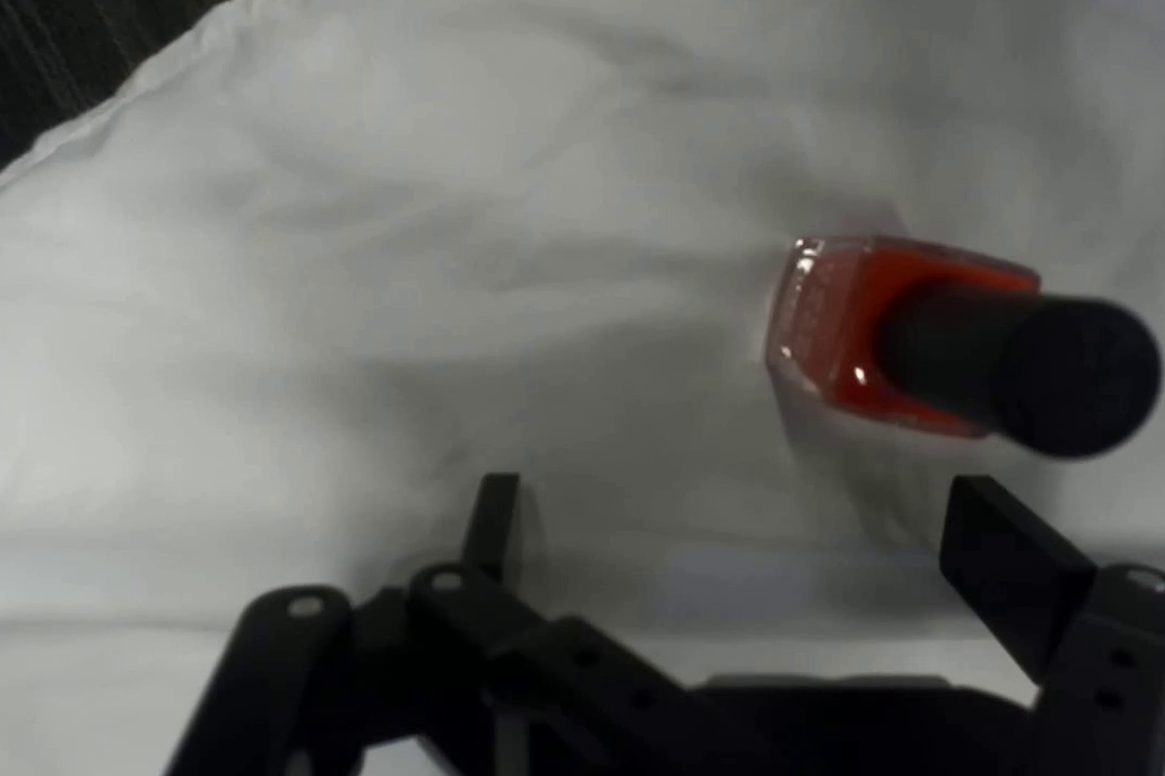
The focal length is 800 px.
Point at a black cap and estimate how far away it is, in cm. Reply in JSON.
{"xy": [1032, 362], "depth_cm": 8.2}
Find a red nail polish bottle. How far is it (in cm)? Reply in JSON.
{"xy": [921, 335], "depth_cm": 10.3}
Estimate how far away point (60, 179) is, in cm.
15.5
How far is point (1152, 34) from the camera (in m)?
0.146
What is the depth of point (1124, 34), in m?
0.146
